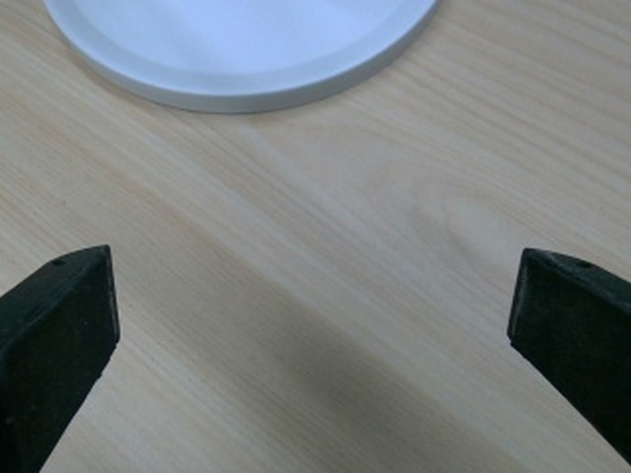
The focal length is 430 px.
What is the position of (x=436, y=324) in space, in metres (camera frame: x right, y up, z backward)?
(0.044, -0.032, -0.161)

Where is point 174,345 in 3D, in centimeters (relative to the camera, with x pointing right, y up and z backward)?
(-5.2, -4.0, -15.4)

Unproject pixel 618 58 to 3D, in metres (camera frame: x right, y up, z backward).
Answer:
(0.132, 0.079, -0.201)

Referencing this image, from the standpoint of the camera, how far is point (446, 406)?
0.500 ft

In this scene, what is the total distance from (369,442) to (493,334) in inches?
2.32

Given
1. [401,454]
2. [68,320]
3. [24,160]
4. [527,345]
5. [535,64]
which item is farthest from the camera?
[535,64]

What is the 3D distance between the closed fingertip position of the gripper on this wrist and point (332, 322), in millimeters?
53

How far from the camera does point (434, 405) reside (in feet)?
0.500

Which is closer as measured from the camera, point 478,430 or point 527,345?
point 527,345

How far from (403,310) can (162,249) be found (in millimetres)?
95

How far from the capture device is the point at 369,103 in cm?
18.9

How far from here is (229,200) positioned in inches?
6.77

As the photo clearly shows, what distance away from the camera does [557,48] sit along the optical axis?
202mm

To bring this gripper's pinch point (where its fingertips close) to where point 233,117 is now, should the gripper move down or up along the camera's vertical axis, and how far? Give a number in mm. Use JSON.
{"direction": "up", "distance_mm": 58}

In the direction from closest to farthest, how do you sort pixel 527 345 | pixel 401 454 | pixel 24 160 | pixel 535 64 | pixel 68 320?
1. pixel 68 320
2. pixel 527 345
3. pixel 401 454
4. pixel 24 160
5. pixel 535 64

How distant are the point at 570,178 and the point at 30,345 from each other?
7.59 inches

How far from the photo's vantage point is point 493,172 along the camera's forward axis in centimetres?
18.1

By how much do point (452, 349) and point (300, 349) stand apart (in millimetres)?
54

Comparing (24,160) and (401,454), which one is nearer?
(401,454)

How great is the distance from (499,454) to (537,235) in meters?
0.081

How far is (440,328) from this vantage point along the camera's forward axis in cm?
16.1

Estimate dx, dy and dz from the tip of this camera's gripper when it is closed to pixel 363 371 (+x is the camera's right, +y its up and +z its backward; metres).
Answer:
(0.019, -0.042, -0.042)

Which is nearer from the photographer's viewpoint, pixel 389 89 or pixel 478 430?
pixel 478 430

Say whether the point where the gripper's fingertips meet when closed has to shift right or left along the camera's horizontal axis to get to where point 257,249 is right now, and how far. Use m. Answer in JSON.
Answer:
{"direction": "left", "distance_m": 0.021}

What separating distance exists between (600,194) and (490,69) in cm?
6.9

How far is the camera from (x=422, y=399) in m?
0.153

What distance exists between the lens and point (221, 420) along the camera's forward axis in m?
0.147
